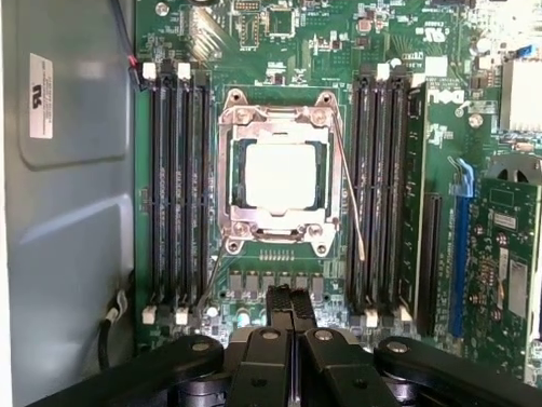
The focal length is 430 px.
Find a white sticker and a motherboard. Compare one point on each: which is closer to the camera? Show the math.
White sticker: at (40, 66), depth ≈ 15.6 cm
Motherboard: at (385, 154), depth ≈ 26.0 cm
Comparison: 15.6 < 26.0
Answer: white sticker
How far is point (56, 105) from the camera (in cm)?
17.0
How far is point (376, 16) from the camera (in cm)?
25.7
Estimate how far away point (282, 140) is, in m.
0.26
